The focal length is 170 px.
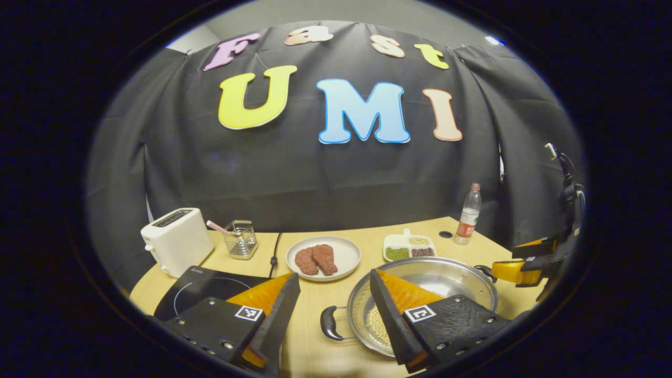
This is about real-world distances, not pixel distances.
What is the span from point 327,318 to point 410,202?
0.682 metres

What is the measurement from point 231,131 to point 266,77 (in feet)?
0.999

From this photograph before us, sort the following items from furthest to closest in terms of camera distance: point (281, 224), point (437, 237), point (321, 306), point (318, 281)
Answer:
point (281, 224), point (437, 237), point (318, 281), point (321, 306)

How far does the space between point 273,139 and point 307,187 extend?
0.830ft

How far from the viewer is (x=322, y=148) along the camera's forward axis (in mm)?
629

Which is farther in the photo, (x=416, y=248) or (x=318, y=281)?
(x=416, y=248)

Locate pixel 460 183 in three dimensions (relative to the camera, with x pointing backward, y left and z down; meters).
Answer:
(-0.743, -0.691, -0.054)

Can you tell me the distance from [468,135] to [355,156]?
70.1 centimetres

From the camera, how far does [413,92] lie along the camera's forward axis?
0.605 meters

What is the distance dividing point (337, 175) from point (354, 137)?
18.8 cm

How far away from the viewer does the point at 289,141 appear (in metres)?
0.602

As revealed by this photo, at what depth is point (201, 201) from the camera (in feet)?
1.939

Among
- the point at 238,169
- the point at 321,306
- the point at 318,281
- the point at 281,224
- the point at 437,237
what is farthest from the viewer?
the point at 281,224

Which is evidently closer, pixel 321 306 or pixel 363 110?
pixel 321 306

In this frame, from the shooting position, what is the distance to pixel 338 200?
69.1cm

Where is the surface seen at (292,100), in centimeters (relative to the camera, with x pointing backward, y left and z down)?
(-55.6, 17.3, -41.4)

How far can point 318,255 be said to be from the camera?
0.461m

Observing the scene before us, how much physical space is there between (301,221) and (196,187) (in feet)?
1.747

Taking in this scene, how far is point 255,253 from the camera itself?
1.632 ft

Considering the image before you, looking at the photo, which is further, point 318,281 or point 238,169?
point 238,169

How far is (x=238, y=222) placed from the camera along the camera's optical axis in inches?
20.28

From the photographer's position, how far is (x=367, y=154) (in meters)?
0.657

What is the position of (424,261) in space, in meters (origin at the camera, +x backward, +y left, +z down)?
(-0.308, -0.198, 0.177)
